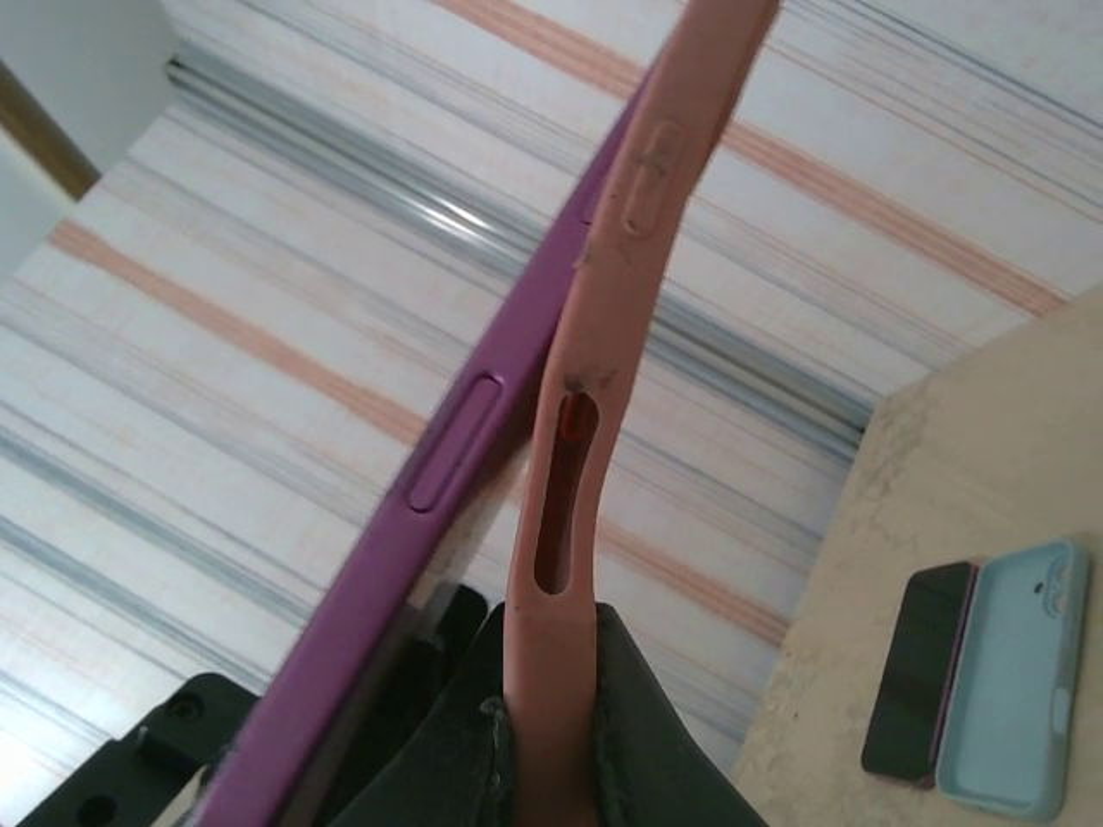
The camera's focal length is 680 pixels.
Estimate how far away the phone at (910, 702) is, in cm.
45.3
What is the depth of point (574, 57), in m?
0.554
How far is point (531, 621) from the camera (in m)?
0.075
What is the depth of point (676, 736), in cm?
6.6
